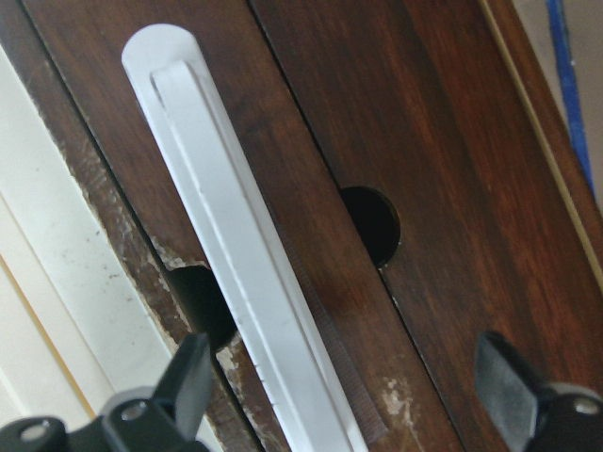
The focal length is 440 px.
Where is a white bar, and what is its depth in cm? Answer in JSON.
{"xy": [162, 58], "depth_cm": 16.3}
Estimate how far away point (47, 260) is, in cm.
17.4
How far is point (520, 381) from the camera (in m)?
0.111
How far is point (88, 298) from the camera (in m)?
0.177
